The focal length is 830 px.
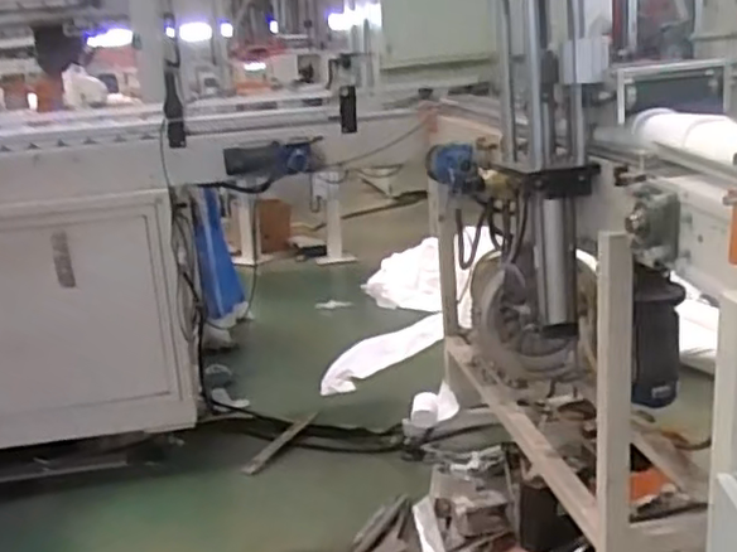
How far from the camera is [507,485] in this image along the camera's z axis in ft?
7.311

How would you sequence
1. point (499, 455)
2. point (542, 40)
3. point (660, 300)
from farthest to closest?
point (499, 455), point (660, 300), point (542, 40)

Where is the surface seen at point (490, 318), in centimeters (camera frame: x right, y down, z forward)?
(28.4, 9.9, 195.6)

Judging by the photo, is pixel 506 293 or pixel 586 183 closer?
pixel 586 183

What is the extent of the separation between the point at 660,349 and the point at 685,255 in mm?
525

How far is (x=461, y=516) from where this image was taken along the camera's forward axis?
205.9 centimetres

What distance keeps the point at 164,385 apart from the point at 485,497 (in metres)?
1.100

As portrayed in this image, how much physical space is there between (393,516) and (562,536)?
43.0 cm

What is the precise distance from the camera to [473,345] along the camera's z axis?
2251mm

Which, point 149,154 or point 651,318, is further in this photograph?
point 149,154

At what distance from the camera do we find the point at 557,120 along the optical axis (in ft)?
4.858

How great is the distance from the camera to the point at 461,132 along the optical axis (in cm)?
228.7

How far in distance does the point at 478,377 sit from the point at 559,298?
2.447 ft

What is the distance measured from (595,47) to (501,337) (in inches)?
32.75

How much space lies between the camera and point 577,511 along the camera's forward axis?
4.912 feet

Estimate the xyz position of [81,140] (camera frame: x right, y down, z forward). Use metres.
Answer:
(-0.932, -0.440, 2.685)

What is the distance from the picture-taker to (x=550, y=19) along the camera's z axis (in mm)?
1328

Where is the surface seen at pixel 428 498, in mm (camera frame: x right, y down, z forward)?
(156, 580, 2179)

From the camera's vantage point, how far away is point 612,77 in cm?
129.8

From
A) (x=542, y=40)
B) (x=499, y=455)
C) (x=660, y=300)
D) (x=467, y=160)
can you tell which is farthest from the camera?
(x=499, y=455)

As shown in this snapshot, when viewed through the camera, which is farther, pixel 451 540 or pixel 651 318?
pixel 451 540

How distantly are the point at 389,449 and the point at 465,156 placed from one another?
1087mm

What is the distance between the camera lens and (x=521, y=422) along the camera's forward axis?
179.0 cm
